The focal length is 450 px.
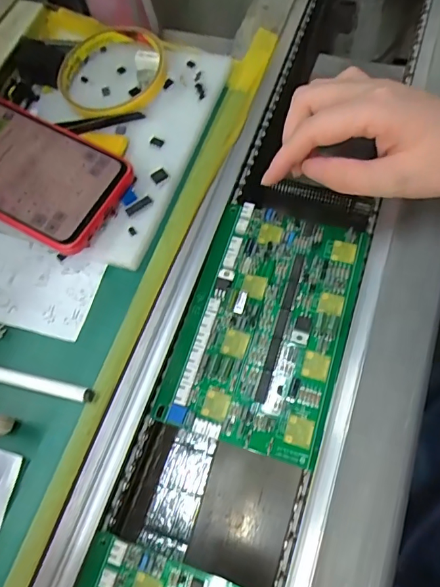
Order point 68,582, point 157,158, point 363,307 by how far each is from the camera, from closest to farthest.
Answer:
1. point 68,582
2. point 363,307
3. point 157,158

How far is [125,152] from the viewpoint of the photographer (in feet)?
1.049

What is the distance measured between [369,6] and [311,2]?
7.94 inches

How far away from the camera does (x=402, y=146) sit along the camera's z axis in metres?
0.238

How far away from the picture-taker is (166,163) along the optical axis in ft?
1.022

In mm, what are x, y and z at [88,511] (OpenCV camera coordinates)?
(-70, 117, 241)

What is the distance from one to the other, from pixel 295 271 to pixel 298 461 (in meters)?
0.116

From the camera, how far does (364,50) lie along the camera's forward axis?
60.7cm

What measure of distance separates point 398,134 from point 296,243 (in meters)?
0.093

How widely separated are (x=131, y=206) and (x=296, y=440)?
179mm

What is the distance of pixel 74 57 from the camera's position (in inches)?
13.85

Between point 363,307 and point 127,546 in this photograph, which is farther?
point 363,307

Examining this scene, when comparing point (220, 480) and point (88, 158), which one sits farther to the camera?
point (220, 480)

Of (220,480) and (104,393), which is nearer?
(104,393)

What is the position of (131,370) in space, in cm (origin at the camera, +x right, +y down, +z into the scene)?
(-5.2, 4.6, 26.7)

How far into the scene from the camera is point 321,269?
0.959ft

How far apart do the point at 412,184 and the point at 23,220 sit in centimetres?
23.2

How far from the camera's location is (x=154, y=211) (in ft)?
0.980

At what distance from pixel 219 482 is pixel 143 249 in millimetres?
184

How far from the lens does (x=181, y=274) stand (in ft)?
0.958

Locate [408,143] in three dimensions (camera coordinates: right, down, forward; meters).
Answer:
(0.099, -0.079, 0.237)

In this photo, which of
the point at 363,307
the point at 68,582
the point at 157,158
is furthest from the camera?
the point at 157,158

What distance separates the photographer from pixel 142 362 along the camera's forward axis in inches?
10.66
